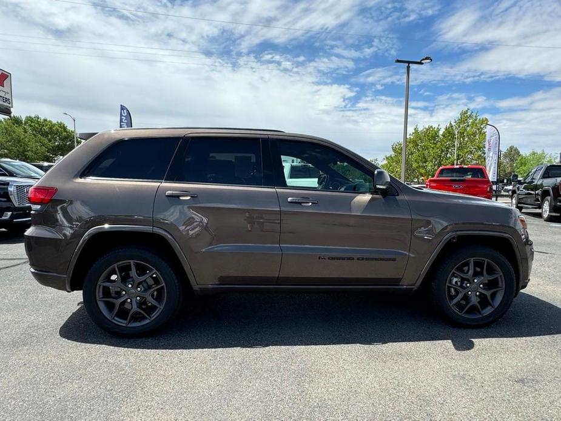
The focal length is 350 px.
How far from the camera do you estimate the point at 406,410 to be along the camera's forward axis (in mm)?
2164

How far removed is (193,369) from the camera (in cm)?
260

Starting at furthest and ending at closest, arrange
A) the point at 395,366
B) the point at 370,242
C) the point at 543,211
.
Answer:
the point at 543,211
the point at 370,242
the point at 395,366

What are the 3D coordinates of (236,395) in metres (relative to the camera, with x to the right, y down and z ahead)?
(-0.29, 1.23, 2.29)

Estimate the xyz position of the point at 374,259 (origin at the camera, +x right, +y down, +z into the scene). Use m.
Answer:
(0.85, 0.45, 3.13)

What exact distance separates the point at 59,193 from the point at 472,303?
12.8ft

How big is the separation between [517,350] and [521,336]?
0.33 m

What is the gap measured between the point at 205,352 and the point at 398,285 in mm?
1827

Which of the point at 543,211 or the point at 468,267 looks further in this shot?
the point at 543,211

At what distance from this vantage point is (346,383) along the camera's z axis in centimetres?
244

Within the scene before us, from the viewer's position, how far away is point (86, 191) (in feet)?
9.78

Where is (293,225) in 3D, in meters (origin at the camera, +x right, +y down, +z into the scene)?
(0.12, 0.13, 3.05)

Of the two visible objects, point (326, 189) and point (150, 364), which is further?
point (326, 189)

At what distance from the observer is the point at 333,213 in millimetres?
3074

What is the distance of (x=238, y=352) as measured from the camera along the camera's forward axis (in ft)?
9.39

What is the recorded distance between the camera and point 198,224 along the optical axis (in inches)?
117

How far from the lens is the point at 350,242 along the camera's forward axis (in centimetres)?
311

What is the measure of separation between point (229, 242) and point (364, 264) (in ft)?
4.03

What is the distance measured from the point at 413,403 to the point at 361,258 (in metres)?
1.21

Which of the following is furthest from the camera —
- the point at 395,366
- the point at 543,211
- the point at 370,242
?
the point at 543,211

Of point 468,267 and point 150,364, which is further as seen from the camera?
point 468,267

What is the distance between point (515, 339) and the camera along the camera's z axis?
3.12 meters

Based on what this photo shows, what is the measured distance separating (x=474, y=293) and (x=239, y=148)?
263cm
